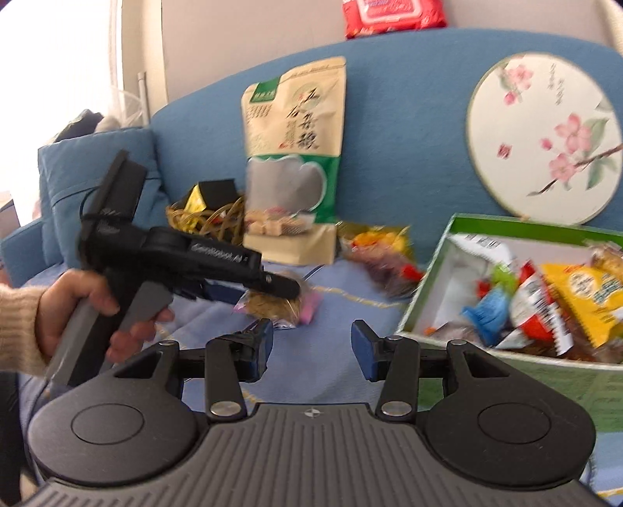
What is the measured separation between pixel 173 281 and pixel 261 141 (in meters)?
0.261

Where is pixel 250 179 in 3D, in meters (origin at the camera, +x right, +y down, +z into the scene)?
(-0.095, -0.110, 0.411)

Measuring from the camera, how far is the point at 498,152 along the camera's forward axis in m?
0.271

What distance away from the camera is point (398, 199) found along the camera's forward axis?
1.199 feet

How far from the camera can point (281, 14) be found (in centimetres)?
44.3

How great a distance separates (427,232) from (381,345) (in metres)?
0.293

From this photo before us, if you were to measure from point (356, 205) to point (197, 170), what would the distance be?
0.372 m

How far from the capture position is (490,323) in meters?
0.171

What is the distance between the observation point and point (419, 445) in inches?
1.73

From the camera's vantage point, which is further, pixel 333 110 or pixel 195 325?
pixel 333 110

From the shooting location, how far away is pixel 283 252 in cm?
39.7

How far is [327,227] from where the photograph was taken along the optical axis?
1.284 ft

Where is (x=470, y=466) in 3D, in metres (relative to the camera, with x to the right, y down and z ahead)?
(0.027, 0.037, 0.035)

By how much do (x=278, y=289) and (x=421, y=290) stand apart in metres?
0.115

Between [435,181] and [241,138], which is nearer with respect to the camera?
[435,181]

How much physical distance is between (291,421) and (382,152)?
366 millimetres

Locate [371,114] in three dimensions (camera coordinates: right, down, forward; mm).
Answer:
(78, -192, 363)

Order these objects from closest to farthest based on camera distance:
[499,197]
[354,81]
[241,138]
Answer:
[499,197], [354,81], [241,138]

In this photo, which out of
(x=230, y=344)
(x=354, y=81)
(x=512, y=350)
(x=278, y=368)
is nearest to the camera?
(x=230, y=344)

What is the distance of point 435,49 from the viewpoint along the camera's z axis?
300 millimetres

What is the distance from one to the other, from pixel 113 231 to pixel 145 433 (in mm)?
173

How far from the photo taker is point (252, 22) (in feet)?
1.569

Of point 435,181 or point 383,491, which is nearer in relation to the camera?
point 383,491
